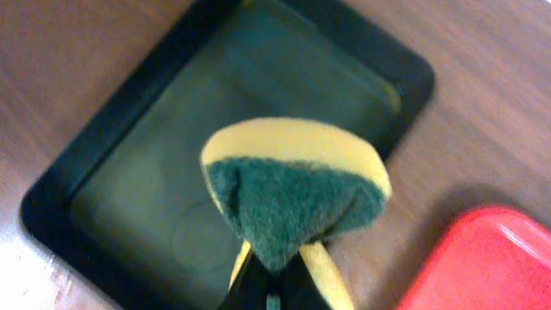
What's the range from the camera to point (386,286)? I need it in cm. About 22.9 cm.
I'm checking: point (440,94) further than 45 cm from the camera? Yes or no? no
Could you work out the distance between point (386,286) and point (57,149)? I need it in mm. ~298 mm
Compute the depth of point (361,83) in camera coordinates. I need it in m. Roughly 0.249 m.
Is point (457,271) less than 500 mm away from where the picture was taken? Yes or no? yes
